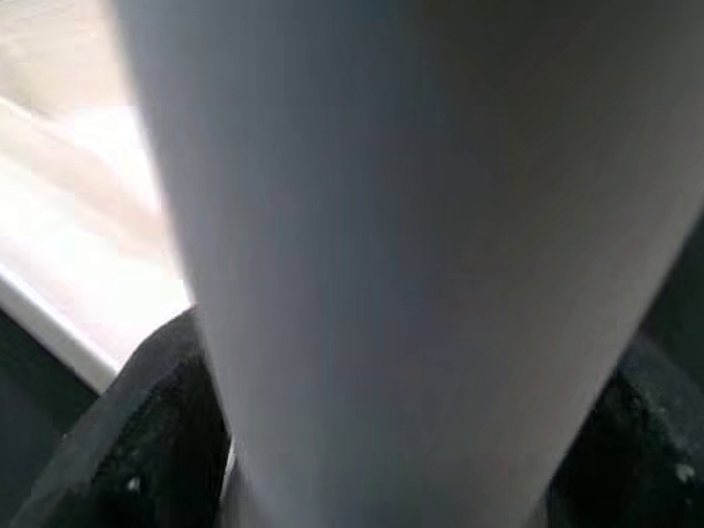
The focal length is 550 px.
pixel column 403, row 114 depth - 4.3 cm
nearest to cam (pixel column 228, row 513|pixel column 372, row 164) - pixel column 372, row 164
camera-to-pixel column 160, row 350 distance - 7.0 cm
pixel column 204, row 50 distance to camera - 4.5 cm
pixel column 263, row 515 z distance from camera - 6.6 cm
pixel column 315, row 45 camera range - 4.1 cm
